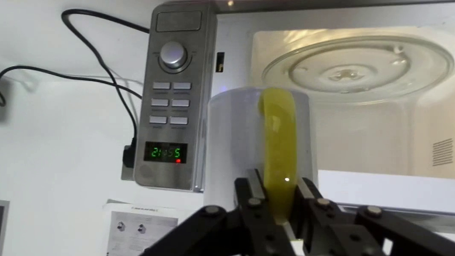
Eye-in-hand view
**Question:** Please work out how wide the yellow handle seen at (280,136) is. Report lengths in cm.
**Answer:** My estimate is 1.6 cm.

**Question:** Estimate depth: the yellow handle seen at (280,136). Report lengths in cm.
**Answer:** About 14.8 cm.

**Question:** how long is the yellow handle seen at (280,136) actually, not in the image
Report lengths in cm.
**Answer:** Somewhere around 7.2 cm.

